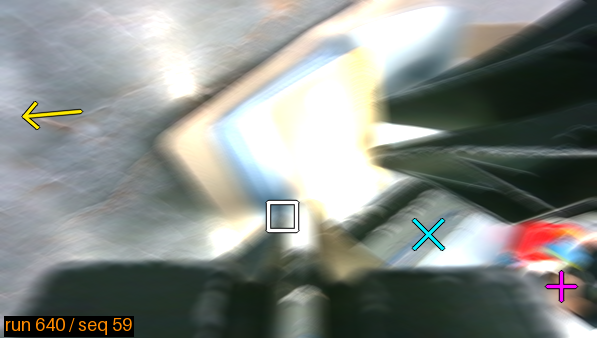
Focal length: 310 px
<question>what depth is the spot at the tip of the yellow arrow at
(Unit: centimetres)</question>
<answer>7.9</answer>
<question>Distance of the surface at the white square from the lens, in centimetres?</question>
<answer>11.8</answer>
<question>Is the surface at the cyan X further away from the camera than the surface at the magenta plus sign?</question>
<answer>no</answer>
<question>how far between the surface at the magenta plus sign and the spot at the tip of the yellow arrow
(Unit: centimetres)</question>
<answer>169.9</answer>
